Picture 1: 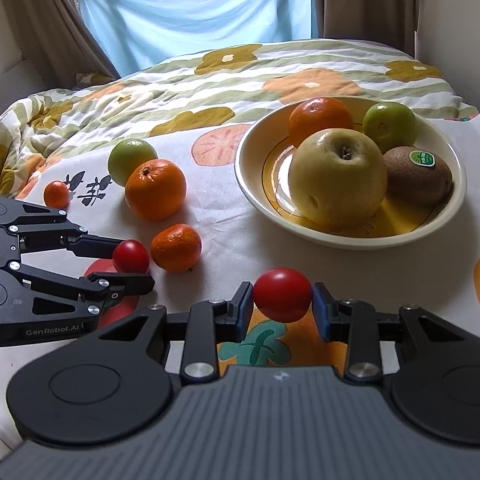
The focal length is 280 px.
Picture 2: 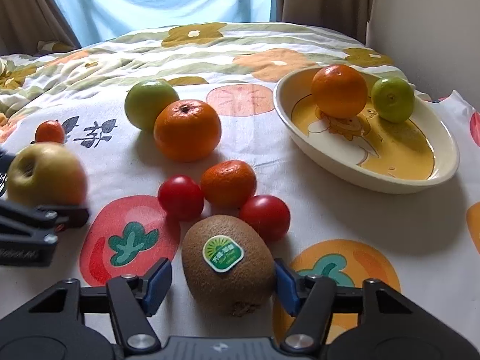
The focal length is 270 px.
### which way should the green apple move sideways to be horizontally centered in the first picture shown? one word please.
left

